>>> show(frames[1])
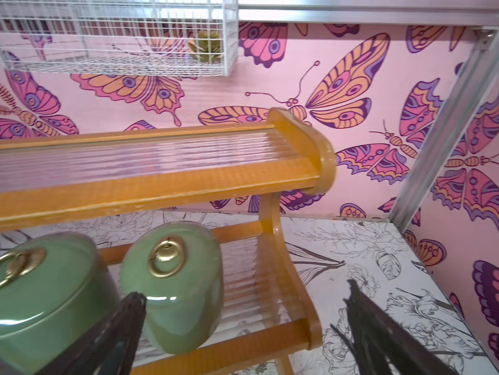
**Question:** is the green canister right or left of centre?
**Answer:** left

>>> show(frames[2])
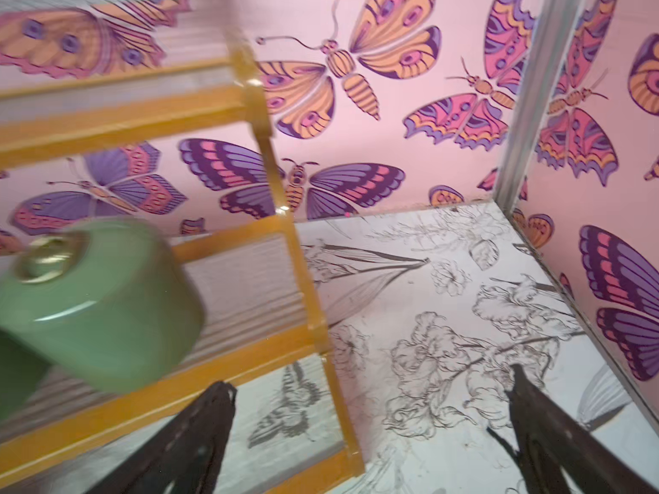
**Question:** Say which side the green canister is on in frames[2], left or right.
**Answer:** left

